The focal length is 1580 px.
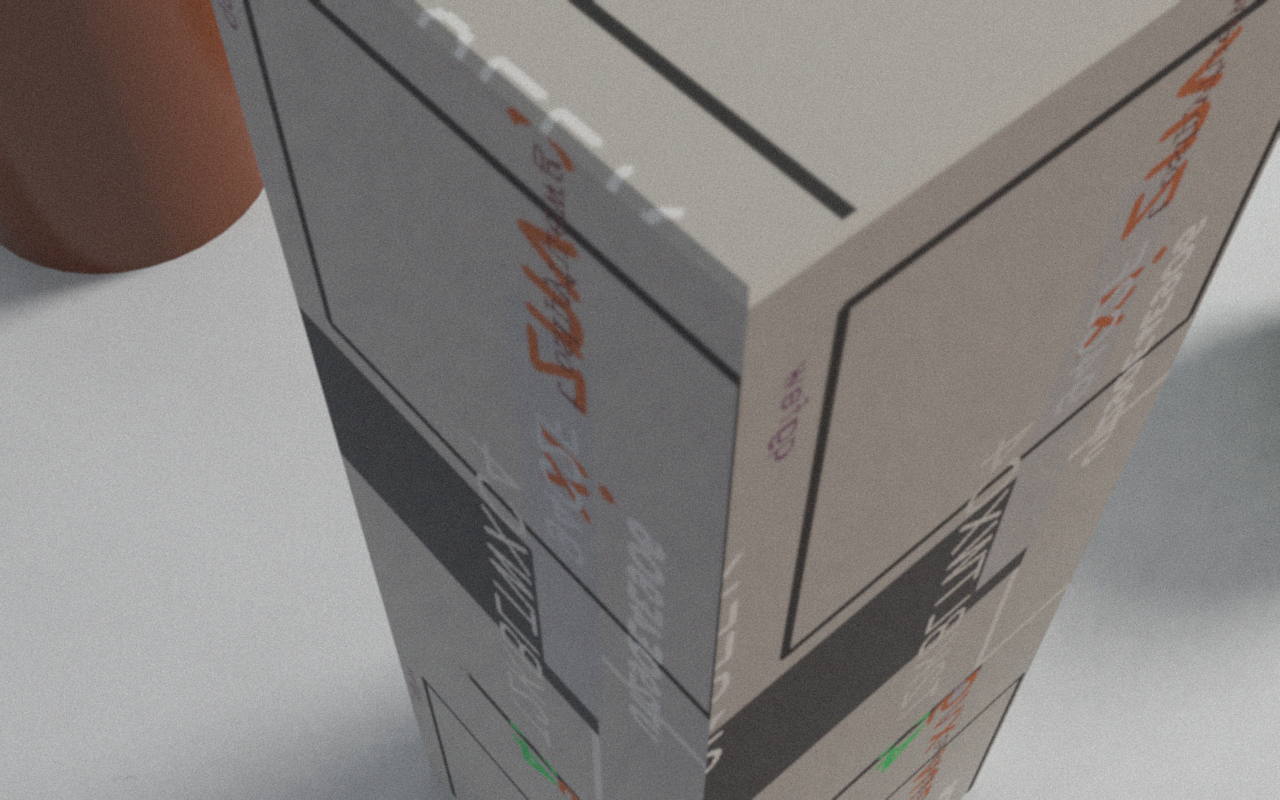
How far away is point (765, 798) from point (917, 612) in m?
0.028

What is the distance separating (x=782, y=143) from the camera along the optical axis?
10.1cm

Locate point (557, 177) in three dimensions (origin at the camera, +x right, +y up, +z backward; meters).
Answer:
(-0.005, 0.015, -0.105)

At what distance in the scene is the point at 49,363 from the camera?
341 mm

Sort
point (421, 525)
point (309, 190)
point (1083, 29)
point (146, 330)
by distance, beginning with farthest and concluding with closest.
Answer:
point (146, 330)
point (421, 525)
point (309, 190)
point (1083, 29)

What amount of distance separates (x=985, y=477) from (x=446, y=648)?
91 millimetres

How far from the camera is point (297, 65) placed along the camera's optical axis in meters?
0.132

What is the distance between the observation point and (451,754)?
263 mm

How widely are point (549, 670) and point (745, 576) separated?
60 mm

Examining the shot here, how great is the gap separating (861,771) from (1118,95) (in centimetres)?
11.7

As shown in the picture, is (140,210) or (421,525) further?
(140,210)

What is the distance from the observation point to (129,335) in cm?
34.5

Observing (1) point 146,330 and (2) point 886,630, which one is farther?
(1) point 146,330

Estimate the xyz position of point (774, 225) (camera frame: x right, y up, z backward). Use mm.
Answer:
(8, 11, -97)

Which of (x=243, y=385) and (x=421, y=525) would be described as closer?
(x=421, y=525)

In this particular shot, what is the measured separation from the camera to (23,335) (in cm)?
34.5

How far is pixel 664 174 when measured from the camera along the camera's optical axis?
100 millimetres

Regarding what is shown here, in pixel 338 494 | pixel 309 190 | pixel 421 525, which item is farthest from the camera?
pixel 338 494

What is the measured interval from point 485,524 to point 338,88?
55 mm

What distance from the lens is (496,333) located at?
0.430 feet

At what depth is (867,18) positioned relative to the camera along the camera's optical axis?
108 millimetres

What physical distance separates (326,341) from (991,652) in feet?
0.330

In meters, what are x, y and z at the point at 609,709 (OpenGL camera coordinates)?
(-0.003, -0.033, -0.170)
